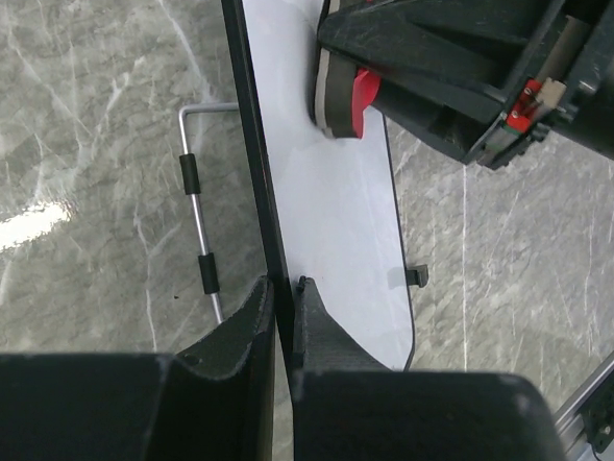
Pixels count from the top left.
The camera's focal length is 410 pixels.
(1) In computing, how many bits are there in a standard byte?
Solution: Eight
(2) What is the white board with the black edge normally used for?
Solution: Writing and drawing with dry-erase markers
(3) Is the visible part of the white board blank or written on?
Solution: Blank
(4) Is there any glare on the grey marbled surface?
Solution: Yes, there is a bright patch of reflected light on the left side.
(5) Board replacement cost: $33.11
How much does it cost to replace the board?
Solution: Replacing the board costs $33.11.
(6) the depth at point (350,91)?
Solution: 6.9 inches
(7) Along the viewing direction, how far away is point (588,282)?
Solution: 19.8 inches
(8) Let me know the depth of the point near (80,141).
Solution: 9.5 inches
